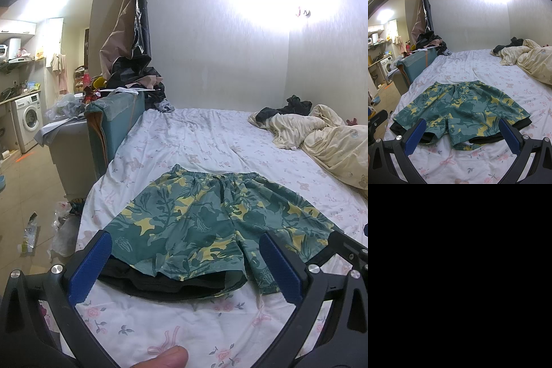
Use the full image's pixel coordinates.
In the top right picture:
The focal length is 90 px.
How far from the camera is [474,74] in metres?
0.637

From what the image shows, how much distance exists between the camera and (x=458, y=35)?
139.8 centimetres

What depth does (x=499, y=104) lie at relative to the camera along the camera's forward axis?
1.152 feet

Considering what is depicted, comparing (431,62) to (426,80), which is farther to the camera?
(431,62)

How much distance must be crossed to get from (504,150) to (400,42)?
343.7 centimetres

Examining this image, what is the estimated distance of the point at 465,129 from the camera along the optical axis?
0.923 ft

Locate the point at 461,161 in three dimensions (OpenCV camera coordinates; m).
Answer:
(0.002, 0.202, 0.197)

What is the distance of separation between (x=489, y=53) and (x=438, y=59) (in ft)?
2.538

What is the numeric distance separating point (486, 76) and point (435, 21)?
154.5 centimetres

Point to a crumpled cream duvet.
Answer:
(551,68)

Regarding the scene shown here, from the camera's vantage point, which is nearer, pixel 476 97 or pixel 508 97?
pixel 508 97

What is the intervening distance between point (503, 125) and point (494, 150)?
7.47 inches

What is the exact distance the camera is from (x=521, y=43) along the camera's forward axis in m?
0.876

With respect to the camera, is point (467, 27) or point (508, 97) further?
point (467, 27)

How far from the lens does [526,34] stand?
2.838 feet

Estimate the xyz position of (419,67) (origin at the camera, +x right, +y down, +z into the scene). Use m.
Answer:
(-0.376, -0.230, 0.715)

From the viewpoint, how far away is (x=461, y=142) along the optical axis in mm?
238

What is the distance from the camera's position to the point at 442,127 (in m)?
0.271
